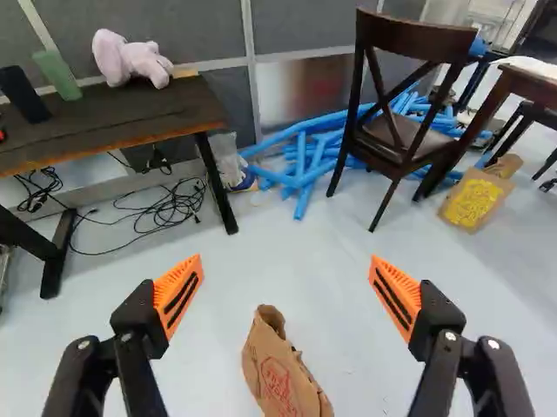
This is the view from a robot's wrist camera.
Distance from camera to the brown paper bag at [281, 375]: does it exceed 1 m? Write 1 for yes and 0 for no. 0
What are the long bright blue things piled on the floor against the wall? Blue foam-like tubes
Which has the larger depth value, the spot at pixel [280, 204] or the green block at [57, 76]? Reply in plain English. That would be the spot at pixel [280, 204].
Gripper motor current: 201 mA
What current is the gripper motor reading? The gripper motor current reads 201 mA.
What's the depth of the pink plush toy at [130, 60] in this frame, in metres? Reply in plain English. It's about 0.857 m away.
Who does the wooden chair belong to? I can't tell from the photo who owns the chair.
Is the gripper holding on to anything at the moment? No, its orange fingers are open and holding nothing.
